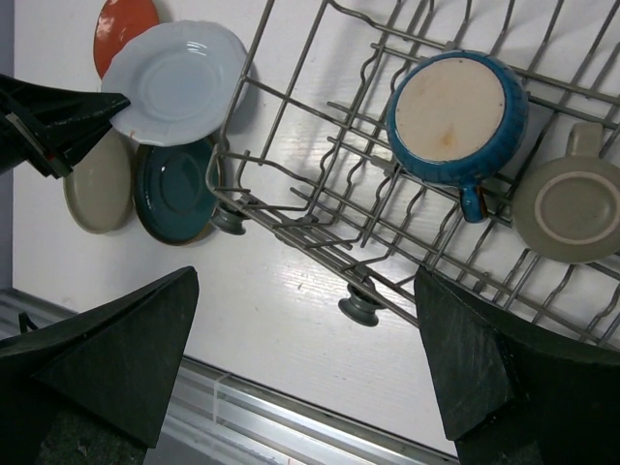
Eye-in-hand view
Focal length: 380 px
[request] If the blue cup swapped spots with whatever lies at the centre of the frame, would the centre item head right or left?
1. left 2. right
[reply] 2. right
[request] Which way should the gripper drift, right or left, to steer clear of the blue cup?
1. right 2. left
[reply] 2. left
